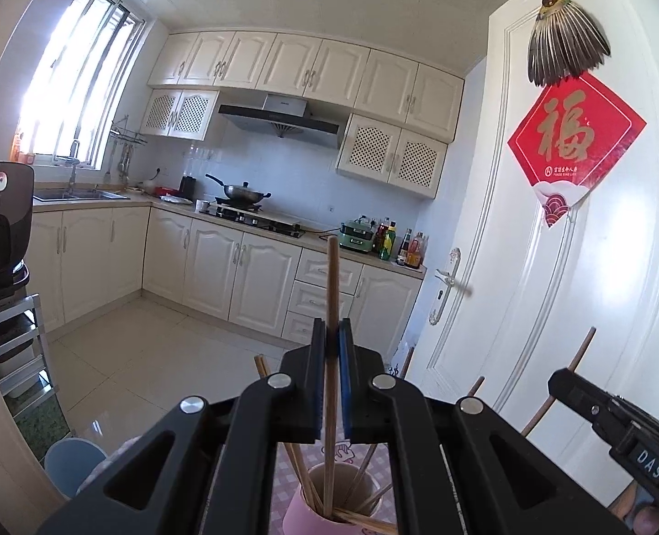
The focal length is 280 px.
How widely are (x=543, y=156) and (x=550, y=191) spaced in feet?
0.323

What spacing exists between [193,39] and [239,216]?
1704mm

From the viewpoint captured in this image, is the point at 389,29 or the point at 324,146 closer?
the point at 389,29

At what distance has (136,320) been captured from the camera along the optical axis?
62.95 inches

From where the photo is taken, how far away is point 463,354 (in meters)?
0.670

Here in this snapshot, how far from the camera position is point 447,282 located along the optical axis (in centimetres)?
76.6

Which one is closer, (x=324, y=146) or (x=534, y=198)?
(x=534, y=198)

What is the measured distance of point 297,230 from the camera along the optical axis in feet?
6.631

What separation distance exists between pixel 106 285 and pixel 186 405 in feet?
6.613

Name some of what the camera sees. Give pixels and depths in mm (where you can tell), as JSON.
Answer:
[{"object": "pink cup", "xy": [316, 529]}, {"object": "blue bin", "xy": [74, 461]}, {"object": "white door", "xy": [558, 249], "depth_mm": 419}]

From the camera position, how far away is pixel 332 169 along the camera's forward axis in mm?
2198

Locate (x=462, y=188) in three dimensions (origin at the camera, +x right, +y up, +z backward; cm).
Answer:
(80.6, 47.0, -152.5)

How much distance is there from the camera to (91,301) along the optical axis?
1.320 metres

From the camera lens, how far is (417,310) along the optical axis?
1.753m

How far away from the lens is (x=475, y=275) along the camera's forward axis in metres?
0.710

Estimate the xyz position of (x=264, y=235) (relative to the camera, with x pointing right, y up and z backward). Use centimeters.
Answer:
(-42.3, 20.5, -179.3)

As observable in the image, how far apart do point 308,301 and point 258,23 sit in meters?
2.181

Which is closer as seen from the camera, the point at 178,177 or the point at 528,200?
the point at 528,200
